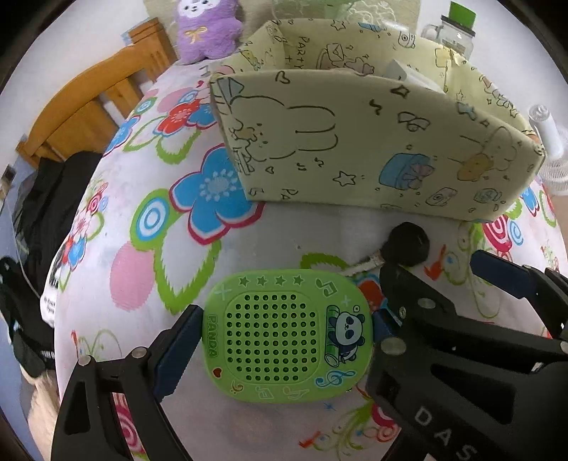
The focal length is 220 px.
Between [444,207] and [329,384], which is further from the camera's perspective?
[444,207]

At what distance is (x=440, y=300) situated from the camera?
0.065 meters

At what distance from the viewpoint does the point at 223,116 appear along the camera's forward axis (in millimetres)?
84

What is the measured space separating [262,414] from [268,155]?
0.152 metres

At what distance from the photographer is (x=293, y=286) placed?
0.112 m

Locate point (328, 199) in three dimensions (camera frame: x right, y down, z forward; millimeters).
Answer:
(27, -31, 137)

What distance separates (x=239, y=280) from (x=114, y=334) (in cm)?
13.1

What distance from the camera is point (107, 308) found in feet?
0.448

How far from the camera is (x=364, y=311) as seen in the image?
104 millimetres

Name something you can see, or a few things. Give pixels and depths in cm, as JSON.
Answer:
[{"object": "bright green speaker", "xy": [288, 334], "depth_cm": 10.3}]

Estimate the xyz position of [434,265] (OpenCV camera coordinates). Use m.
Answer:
(0.106, 0.013, 0.130)

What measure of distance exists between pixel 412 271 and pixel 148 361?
15.7 cm

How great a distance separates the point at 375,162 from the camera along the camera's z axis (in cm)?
9.7

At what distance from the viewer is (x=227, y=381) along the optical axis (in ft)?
0.312

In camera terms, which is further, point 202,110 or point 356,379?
point 202,110

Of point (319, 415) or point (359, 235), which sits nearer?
point (319, 415)

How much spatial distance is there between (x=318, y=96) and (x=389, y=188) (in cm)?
7.1

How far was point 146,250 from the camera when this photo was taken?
0.152 metres
